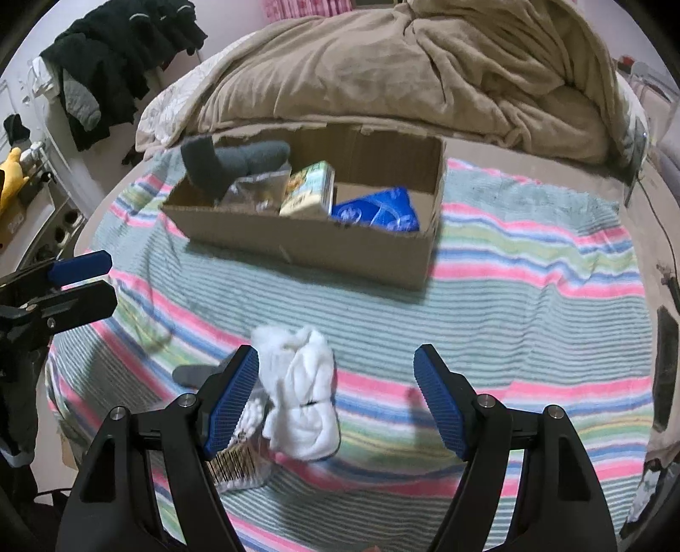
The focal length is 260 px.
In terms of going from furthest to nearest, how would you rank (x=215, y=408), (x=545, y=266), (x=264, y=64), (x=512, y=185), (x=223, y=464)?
(x=264, y=64), (x=512, y=185), (x=545, y=266), (x=223, y=464), (x=215, y=408)

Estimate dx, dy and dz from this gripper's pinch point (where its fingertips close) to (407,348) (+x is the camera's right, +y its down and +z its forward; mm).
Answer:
(48, 13, 43)

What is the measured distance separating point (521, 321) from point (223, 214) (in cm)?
23.6

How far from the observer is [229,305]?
213mm

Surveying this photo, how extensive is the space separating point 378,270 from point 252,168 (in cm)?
15.2

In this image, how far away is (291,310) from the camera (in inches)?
7.84

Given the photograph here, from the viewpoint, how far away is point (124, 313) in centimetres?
21.8

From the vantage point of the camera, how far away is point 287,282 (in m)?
0.21

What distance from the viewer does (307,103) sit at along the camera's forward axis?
0.42 metres

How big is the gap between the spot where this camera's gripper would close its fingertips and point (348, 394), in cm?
6.3

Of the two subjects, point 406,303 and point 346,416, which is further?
point 406,303

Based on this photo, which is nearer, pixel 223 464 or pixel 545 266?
pixel 223 464

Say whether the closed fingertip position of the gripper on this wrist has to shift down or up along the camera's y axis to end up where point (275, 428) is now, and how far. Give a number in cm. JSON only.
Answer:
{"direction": "down", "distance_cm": 5.9}

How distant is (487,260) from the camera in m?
0.18

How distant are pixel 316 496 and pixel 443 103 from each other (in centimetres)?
51.9

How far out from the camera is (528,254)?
0.19 m

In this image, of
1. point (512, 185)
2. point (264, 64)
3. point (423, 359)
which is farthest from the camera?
point (264, 64)

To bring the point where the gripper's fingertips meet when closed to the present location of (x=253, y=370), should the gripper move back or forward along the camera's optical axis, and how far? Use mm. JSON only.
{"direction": "back", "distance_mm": 24}

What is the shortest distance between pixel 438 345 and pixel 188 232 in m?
0.26

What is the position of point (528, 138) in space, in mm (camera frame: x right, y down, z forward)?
(329, -240, 309)

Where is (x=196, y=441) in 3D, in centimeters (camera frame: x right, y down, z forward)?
(-4.0, 4.7, 5.7)

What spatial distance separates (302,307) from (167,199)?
18.3cm

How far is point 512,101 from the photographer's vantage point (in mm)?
288

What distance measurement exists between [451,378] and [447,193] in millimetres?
218

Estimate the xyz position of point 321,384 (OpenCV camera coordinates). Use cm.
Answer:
(-1.0, 6.8, 15.7)

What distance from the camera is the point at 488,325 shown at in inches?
6.33

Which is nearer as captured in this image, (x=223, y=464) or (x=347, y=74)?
(x=223, y=464)
